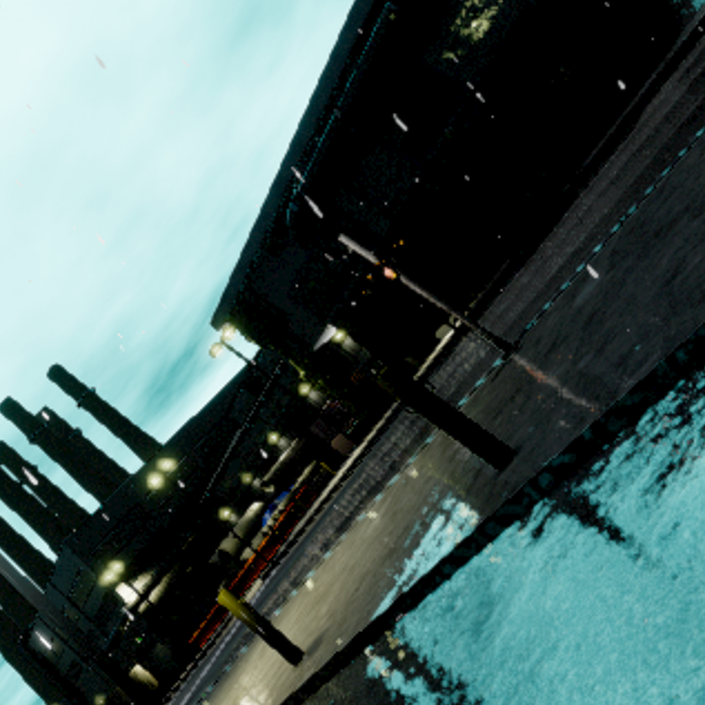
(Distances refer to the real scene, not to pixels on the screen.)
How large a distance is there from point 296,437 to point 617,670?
53.4m

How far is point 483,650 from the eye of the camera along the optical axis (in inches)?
170

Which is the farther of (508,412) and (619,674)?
(508,412)

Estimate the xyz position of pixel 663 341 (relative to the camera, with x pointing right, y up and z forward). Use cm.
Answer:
(175, 9, 464)

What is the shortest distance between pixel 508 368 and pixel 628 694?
6.96 meters

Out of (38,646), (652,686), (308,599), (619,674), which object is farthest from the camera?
(38,646)

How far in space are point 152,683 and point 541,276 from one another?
57.5 metres

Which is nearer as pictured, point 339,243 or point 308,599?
point 308,599

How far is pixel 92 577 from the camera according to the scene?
61824mm

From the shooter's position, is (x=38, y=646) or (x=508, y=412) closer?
(x=508, y=412)

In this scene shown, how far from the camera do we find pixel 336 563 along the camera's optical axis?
12183mm

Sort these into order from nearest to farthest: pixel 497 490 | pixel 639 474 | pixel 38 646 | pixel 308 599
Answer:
pixel 639 474 < pixel 497 490 < pixel 308 599 < pixel 38 646

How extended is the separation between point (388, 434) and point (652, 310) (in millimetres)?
24171

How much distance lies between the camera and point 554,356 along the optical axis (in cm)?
735

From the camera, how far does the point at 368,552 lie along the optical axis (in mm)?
9795

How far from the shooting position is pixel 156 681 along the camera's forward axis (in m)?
61.8

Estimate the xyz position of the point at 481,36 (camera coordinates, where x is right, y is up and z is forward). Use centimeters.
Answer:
(468, 1218, 2799)

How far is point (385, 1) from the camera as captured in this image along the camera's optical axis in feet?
93.5

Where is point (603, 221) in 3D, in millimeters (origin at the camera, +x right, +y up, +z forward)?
(4209, 2355, 13460)

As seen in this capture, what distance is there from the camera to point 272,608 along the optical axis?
2276 centimetres

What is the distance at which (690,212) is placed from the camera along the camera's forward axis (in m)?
6.34

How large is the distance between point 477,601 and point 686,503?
1.96m

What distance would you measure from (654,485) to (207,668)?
3472 cm
